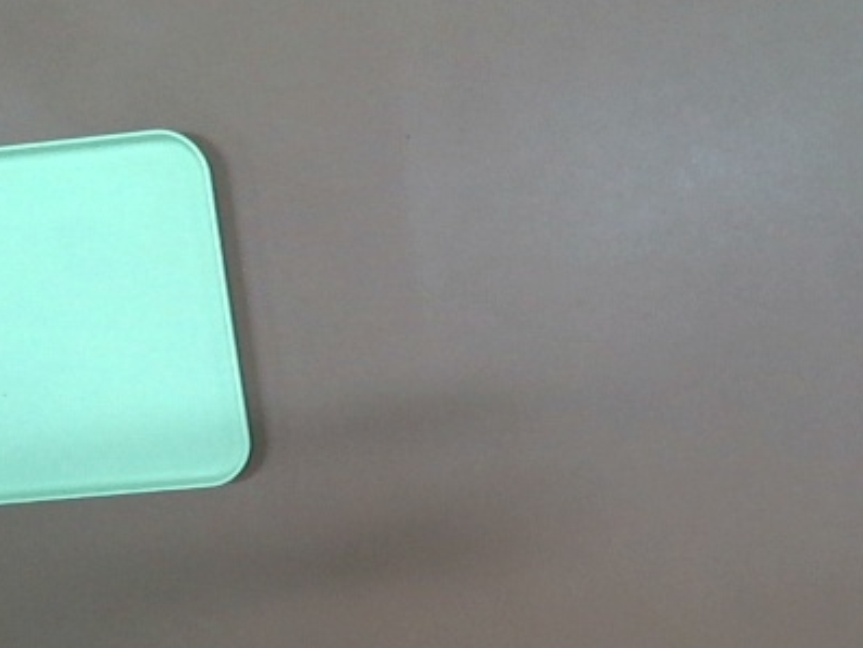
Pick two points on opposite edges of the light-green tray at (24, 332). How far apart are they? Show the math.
Physical size ≈ 26.8 cm
Edge pixels: (5, 148), (34, 500)
Apparent size = √((34 - 5)² + (500 - 148)²) = 353 px
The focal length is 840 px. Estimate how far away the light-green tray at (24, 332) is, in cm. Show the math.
Depth = focal length · physical size / apparent size = 840 · 26.8 / 353 = 63.8 cm
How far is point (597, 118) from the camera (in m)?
0.597
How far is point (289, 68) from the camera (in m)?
0.598
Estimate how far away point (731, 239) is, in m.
0.609
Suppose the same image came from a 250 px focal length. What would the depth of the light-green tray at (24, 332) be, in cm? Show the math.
Depth = focal length · physical size / apparent size = 250 · 26.8 / 353 = 19.0 cm
